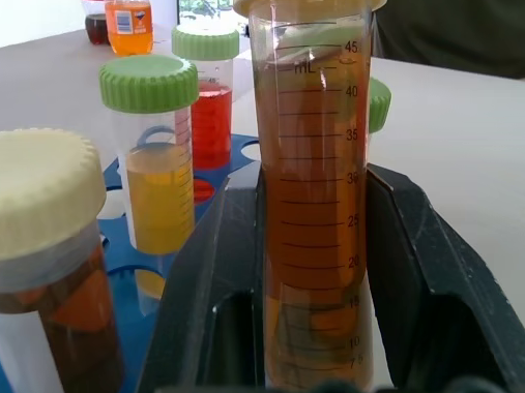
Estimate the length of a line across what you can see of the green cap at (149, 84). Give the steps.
Actual size ≈ 3.4 cm
Opposite edges: (99, 84), (197, 84)
Apparent size = 197 − 99 = 98 px
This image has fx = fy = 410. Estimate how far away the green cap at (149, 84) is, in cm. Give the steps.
Depth = focal length × actual size / apparent size = 410 × 3.4 / 98 = 14.2 cm
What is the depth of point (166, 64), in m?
0.15
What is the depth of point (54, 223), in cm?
8.7
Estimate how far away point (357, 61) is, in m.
0.08
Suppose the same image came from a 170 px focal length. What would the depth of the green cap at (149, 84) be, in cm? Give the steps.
Depth = focal length × actual size / apparent size = 170 × 3.4 / 98 = 5.9 cm
